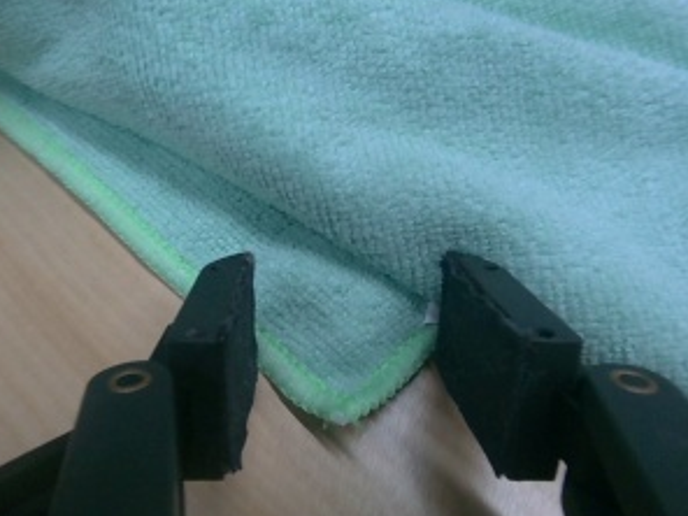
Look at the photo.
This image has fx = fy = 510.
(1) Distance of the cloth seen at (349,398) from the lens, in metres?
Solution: around 0.091 m
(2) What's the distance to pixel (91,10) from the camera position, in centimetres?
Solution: around 11.3 cm
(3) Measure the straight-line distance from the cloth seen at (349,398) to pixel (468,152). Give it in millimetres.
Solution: around 56 mm
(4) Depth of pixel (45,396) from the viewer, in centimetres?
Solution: around 10.3 cm
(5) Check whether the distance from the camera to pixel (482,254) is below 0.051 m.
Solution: no
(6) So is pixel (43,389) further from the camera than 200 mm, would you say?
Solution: no
